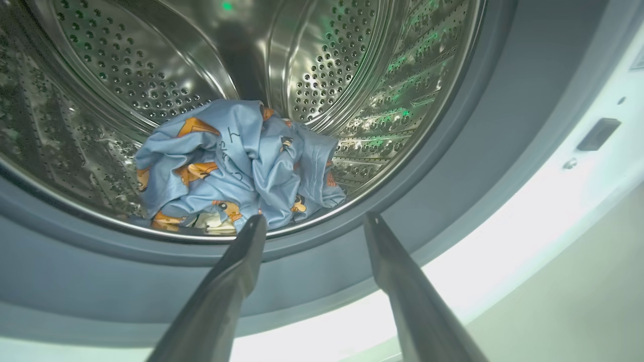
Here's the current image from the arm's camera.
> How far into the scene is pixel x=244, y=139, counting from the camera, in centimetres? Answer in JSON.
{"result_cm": 17.6}
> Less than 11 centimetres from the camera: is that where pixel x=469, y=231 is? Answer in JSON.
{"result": false}
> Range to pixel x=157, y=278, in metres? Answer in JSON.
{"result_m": 0.159}
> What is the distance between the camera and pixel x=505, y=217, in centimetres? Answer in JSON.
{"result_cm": 14.3}
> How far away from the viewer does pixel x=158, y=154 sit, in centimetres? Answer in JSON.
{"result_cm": 18.7}
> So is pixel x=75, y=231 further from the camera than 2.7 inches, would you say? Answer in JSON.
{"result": true}
